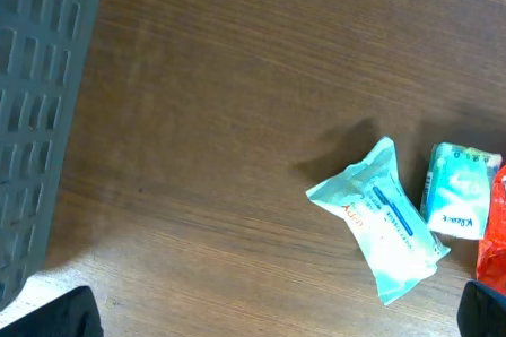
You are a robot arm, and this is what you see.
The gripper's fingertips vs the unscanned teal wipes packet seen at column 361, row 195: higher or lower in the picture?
lower

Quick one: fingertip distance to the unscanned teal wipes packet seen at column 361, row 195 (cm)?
21.9

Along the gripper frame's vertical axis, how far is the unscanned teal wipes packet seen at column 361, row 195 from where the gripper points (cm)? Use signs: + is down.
+7.6

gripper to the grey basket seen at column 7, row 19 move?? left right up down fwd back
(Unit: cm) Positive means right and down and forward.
[-16.4, -6.0, +16.5]

